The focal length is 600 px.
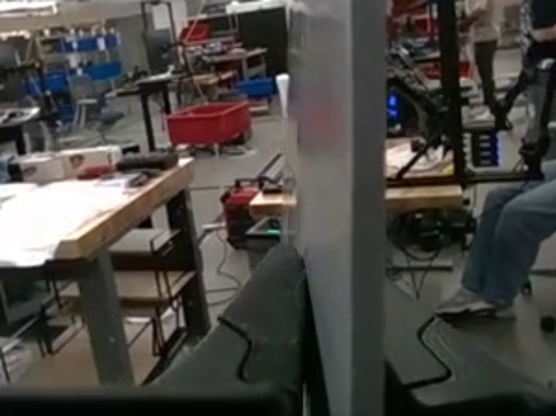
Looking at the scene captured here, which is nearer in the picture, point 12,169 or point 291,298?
point 291,298

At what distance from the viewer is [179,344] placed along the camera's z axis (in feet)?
6.60

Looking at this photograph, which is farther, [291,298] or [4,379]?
[4,379]

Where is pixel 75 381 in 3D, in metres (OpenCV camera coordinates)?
(-0.614, 0.523, 1.831)

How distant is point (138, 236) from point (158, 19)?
377.6 cm

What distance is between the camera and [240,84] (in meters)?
5.35

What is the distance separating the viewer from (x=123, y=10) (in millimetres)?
5166

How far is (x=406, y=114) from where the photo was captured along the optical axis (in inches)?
100.36

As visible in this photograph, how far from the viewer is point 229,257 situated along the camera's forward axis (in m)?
3.82

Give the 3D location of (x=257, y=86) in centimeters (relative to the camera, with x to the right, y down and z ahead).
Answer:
(-19.1, -110.4, 538.4)

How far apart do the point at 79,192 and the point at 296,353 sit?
5.620ft

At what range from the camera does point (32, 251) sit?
131.7 cm

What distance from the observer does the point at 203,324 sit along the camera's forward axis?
2.10 m

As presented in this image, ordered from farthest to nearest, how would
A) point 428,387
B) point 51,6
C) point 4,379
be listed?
1. point 51,6
2. point 4,379
3. point 428,387

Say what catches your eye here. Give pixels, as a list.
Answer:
- grey divider panel (337,145)

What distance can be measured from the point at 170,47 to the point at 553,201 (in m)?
3.78

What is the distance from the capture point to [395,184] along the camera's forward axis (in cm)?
222.7

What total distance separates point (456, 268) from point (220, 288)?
127.5 cm
